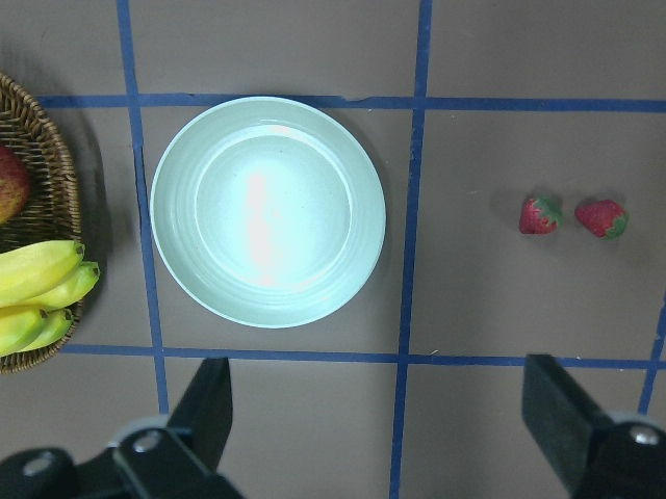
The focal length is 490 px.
How does the arm need to move the fingertips, in the gripper frame, to reach the strawberry at (605, 217)? I need it in millimeters. Roughly is fine. Leave out the unit. Use signs: + is left and down and forward.
-196, -14, 245
you're the gripper. is the pale mint plate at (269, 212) less than 670 mm from your fingertips?
yes
